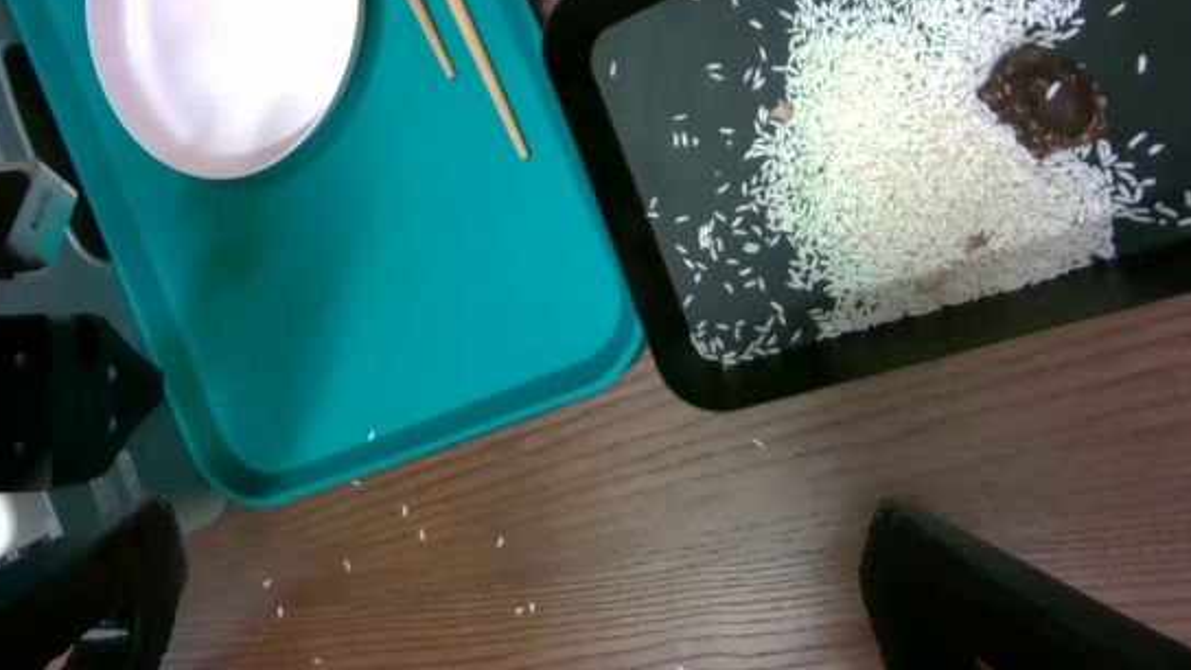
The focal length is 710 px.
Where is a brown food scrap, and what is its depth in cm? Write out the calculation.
Position in the image: (1054, 119)
Edges: (1002, 56), (1089, 143)
Size in pixels = √((1089 - 1002)² + (143 - 56)²) = 123 px
Actual size ≈ 4.4 cm
Distance = focal length × actual size / size in pixels = 710 × 4.4 / 123 = 25.4 cm
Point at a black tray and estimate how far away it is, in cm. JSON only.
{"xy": [1170, 263], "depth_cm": 25.6}
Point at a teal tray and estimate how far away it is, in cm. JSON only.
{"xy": [377, 290], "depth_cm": 38.9}
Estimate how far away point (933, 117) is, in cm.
28.2
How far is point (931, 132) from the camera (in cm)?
28.3
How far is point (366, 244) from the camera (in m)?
0.387
